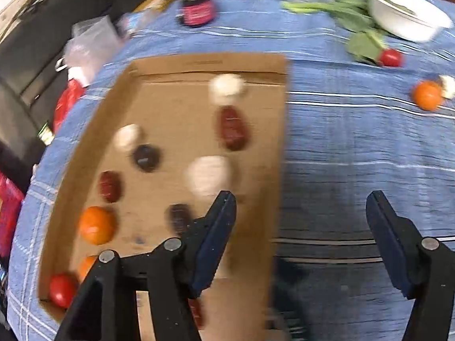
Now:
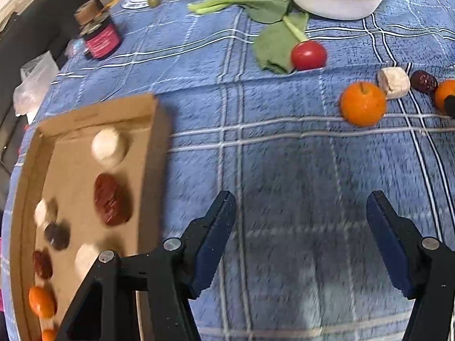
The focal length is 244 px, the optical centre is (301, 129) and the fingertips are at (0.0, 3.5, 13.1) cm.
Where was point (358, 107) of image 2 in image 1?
[426, 97]
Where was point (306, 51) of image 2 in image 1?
[390, 55]
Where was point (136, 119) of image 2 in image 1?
[258, 74]
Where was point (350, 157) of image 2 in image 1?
[419, 127]
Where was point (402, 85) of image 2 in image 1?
[453, 89]
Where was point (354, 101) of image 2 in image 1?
[423, 92]
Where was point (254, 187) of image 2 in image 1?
[358, 134]
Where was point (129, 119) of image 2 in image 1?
[253, 71]
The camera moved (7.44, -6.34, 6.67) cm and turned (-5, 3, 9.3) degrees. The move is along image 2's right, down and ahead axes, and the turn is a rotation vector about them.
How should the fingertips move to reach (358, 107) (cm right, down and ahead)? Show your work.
Match in image 1: (426, 97)
Lens distortion: too large to triangulate
Depth: about 17.6 cm
Right of the camera = (x - centre x) * depth / focal length = (358 - 301) * 17.6 / 244 = 4.1 cm
Down from the camera = (y - centre y) * depth / focal length = (107 - 129) * 17.6 / 244 = -1.6 cm
From the fingertips = (right, down, depth) - fingertips = (4.1, -1.6, 17.6) - (0.0, 3.5, 13.1) = (4.1, -5.1, 4.5) cm
Is that point where the fingertips would close? no
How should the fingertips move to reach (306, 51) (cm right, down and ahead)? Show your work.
Match in image 1: (390, 55)
Lens distortion: too large to triangulate
Depth: about 20.6 cm
Right of the camera: about 0.4 cm
Down from the camera: about -6.8 cm
From the fingertips = (right, down, depth) - fingertips = (0.4, -6.8, 20.6) - (0.0, 3.5, 13.1) = (0.4, -10.3, 7.5) cm
Is that point where the fingertips would close? no
